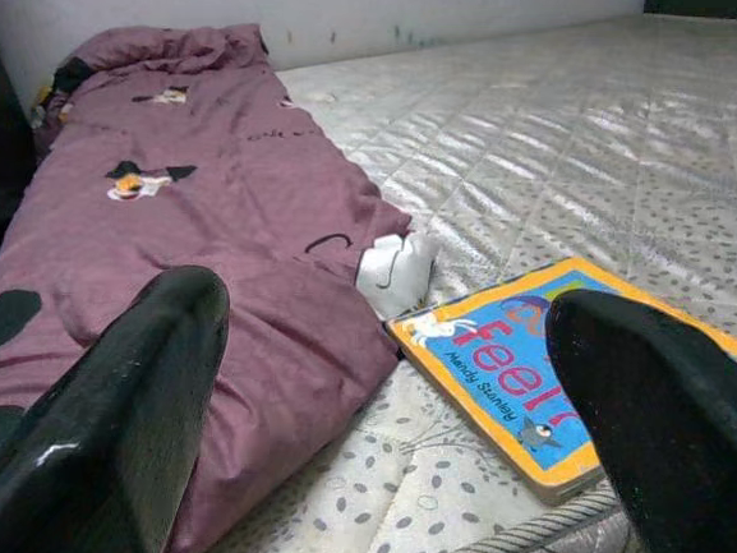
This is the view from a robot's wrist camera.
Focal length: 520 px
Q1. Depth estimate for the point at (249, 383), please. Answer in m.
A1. 0.263 metres.

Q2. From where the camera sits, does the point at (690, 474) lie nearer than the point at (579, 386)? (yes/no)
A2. Yes.

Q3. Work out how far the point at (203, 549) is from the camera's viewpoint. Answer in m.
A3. 0.233 metres.

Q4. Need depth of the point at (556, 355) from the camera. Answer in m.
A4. 0.100 metres.

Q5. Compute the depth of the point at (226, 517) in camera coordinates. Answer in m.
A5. 0.235 metres.

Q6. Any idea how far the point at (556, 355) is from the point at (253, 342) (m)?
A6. 0.216 metres.

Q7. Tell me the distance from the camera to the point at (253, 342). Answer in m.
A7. 0.289 metres.

